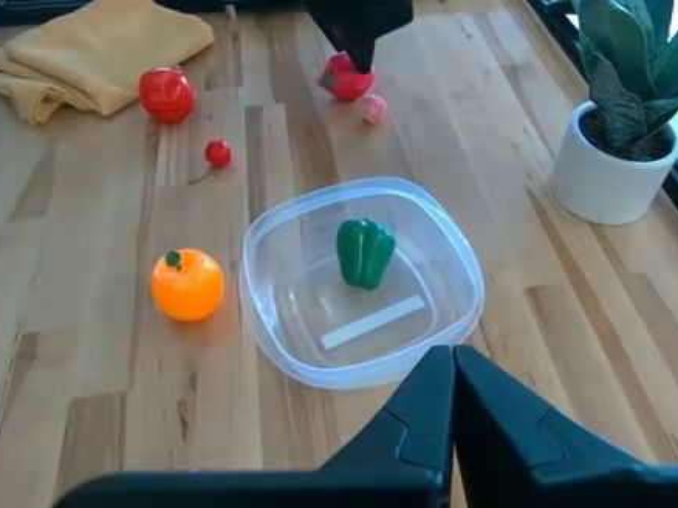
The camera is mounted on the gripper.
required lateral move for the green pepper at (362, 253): Left.
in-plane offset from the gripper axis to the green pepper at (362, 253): 4.4 centimetres left; 6.4 centimetres down.
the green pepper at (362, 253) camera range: 39.9 centimetres.
